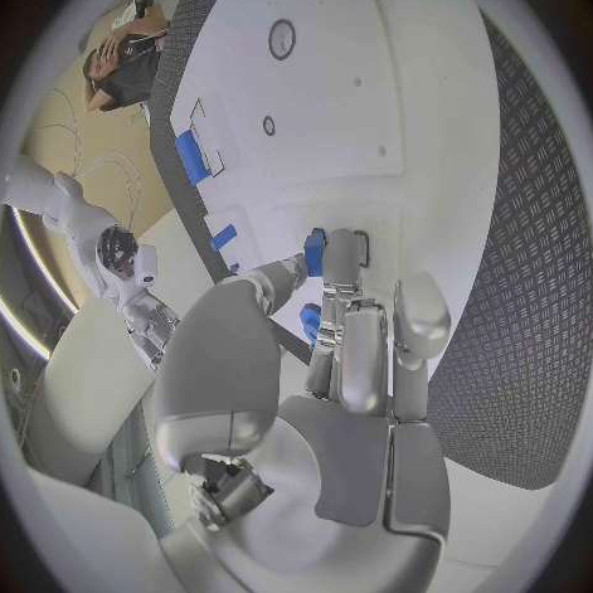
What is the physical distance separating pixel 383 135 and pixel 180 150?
24.1 centimetres

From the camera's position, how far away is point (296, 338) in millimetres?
375

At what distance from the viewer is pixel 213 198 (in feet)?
0.805

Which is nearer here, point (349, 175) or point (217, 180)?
point (349, 175)

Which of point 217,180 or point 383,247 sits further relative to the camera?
point 217,180

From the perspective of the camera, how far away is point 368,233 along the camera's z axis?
0.340 ft

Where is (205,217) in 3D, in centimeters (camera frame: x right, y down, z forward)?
(-17.0, -12.0, 28.2)

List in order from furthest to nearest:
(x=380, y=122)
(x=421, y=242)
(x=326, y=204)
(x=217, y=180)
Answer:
(x=217, y=180) > (x=326, y=204) > (x=421, y=242) > (x=380, y=122)

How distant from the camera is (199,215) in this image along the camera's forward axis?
36.5 cm

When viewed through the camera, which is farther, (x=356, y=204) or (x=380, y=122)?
(x=356, y=204)

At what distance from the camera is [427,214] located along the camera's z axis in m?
0.074

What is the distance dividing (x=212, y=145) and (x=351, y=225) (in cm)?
15.9

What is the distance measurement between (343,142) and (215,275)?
1.942 ft

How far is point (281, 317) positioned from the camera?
339 millimetres

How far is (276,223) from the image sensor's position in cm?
17.2

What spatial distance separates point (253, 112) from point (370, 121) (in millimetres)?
94

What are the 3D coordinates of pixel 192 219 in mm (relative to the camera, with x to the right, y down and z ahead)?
(-309, -183, 433)

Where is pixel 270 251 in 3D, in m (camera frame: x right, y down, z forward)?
(-0.034, -0.047, 0.217)

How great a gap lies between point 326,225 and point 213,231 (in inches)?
9.87

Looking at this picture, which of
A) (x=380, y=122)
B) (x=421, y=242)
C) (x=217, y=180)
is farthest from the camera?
(x=217, y=180)

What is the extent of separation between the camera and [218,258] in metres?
0.440

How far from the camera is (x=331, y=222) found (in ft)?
0.392

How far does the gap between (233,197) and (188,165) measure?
0.077 m
